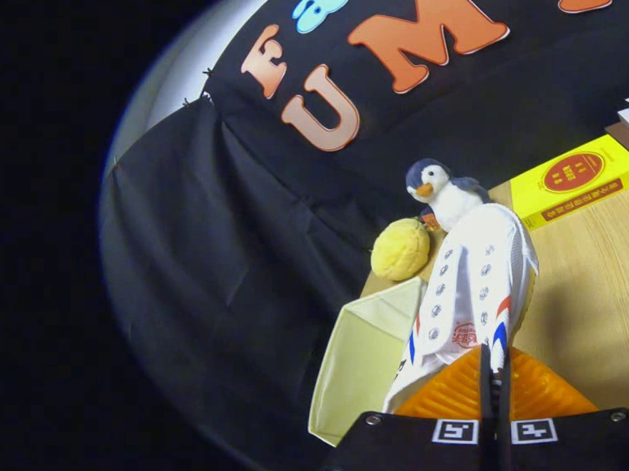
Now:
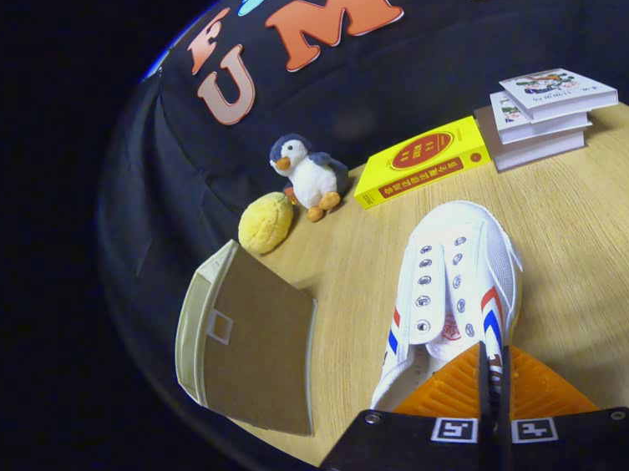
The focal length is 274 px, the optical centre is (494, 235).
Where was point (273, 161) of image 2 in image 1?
[412, 188]
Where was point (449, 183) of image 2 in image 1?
[613, 203]
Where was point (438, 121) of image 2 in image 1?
[572, 141]
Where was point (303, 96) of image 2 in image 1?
[417, 119]
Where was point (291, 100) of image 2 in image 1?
[404, 124]
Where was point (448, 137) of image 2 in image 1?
[596, 158]
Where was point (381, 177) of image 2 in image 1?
[540, 200]
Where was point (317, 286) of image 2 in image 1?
hidden
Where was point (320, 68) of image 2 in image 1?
[432, 88]
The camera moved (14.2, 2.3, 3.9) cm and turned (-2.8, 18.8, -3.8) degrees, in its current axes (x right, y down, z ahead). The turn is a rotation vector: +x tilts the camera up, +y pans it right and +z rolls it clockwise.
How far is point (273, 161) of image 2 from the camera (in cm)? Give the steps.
Same point in image 1: (412, 188)
Lens distortion: too large to triangulate
Estimated depth ~ 43.5 cm
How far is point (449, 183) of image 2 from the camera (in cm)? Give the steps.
Same point in image 1: (613, 203)
Lens distortion: too large to triangulate
Estimated depth ~ 46.0 cm
